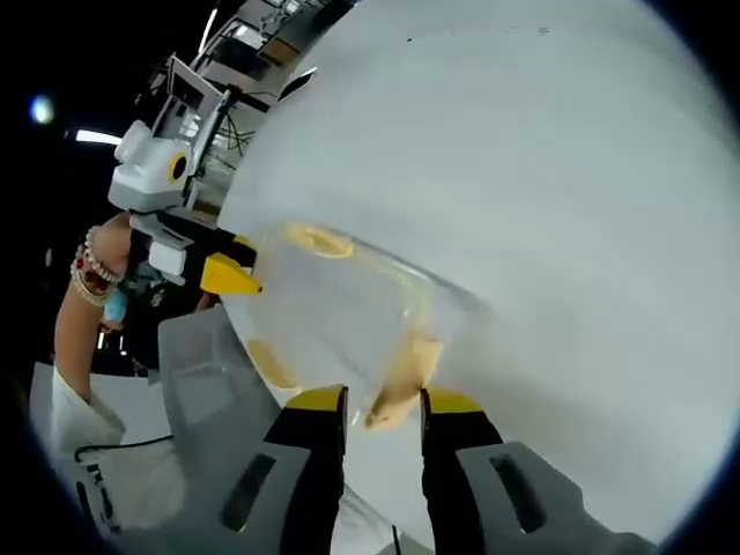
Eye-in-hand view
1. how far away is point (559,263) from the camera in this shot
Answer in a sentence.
That's 13.2 cm.
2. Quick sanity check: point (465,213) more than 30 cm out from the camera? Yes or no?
No.
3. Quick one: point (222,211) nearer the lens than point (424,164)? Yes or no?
No.
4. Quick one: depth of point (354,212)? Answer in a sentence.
It's 25.0 cm away.
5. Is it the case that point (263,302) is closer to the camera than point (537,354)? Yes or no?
No.
